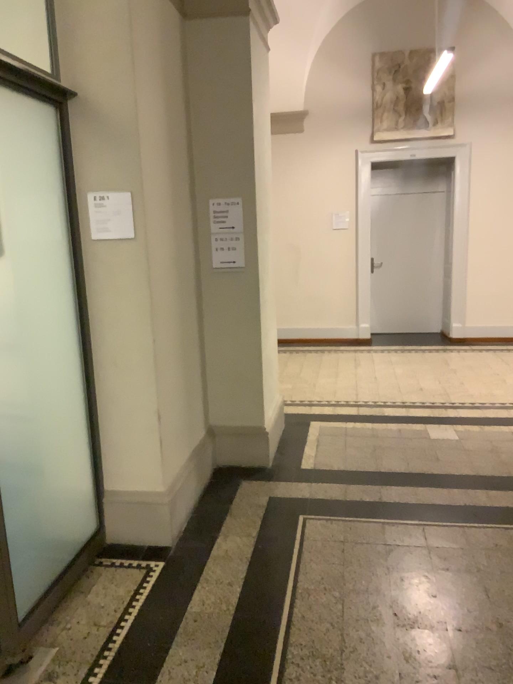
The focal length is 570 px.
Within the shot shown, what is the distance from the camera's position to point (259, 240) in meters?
3.77

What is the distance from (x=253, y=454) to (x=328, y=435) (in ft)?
2.46

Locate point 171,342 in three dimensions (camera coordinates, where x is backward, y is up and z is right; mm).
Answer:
(-3004, -40, -443)

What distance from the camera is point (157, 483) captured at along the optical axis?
2.88 metres

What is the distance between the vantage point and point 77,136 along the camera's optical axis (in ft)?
8.52

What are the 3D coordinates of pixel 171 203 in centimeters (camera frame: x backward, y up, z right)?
(-312, 72, -46)

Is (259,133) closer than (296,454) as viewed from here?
Yes

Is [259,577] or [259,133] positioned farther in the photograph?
[259,133]

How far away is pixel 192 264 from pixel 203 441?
1.08 metres

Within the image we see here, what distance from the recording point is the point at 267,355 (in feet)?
12.5

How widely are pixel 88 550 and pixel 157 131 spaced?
80.0 inches

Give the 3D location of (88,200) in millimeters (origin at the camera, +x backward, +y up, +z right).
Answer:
(-2643, 619, -772)

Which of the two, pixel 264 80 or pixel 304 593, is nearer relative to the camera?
pixel 304 593

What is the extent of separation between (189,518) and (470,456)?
1.91m

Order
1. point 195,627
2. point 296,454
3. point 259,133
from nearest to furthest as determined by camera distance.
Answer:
1. point 195,627
2. point 259,133
3. point 296,454

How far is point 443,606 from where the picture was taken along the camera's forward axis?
2.34 meters

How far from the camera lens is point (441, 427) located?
4344 millimetres

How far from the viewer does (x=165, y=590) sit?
251cm

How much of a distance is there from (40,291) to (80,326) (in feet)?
1.46

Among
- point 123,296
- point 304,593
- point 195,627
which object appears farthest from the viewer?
point 123,296

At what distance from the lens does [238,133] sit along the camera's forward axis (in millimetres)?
3443

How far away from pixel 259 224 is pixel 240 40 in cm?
109

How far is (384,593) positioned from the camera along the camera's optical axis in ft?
7.98
